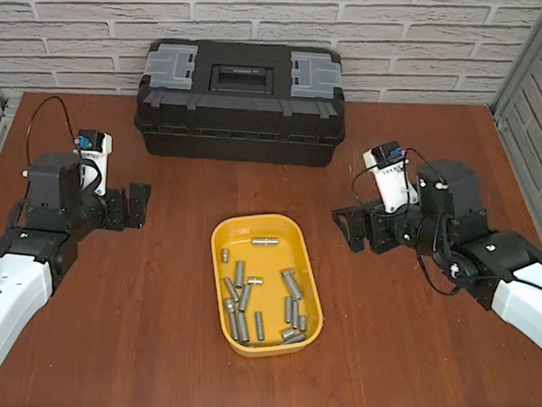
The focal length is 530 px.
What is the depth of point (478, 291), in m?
0.577
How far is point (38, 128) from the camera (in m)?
1.192
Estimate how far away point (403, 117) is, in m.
1.220
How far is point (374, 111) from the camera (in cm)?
123.2
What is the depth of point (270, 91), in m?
1.008
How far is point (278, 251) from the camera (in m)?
0.988
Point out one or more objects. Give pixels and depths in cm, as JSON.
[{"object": "black plastic toolbox", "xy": [207, 101], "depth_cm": 100.6}]
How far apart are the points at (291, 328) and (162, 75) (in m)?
0.525
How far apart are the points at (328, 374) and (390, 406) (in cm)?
10.2
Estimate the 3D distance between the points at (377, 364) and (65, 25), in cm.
88.6
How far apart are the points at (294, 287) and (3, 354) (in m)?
0.545
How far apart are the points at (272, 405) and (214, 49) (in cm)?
68.2
